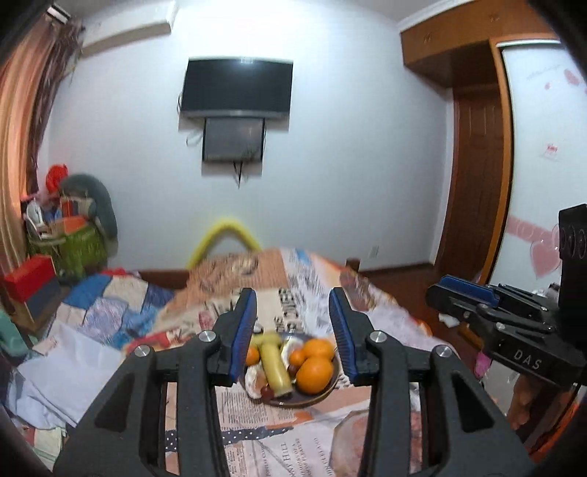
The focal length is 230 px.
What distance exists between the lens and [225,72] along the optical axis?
1.145 metres

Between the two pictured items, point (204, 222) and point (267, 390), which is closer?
point (267, 390)

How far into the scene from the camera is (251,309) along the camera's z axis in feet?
0.371

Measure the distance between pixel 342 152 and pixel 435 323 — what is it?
1.469 metres

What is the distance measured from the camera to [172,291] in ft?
3.002

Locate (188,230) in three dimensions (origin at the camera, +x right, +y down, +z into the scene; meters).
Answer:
(-0.751, -0.042, 1.472)

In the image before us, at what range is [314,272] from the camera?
31.00 inches

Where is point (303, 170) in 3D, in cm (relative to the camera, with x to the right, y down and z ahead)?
(6.5, -47.4, 156.7)

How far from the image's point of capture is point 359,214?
180.7cm

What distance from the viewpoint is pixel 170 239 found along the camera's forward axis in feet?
4.750

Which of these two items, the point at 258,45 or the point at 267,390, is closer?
the point at 267,390

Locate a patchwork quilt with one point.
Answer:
(110, 305)

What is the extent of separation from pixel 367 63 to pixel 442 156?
1218 millimetres

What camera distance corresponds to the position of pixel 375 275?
205.0 cm

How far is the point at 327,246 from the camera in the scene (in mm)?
1820

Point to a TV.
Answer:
(237,88)

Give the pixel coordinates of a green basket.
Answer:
(77,250)

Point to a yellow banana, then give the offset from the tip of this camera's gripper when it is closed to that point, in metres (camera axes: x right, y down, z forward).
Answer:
(275, 367), offset (-0.031, 0.183, 0.200)

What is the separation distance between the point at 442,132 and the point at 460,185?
0.587 meters

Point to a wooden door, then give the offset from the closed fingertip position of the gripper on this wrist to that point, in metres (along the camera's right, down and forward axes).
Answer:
(473, 176), offset (1.707, -0.607, 1.460)

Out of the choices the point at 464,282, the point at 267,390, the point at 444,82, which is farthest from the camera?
the point at 444,82

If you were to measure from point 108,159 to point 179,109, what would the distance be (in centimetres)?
63.4
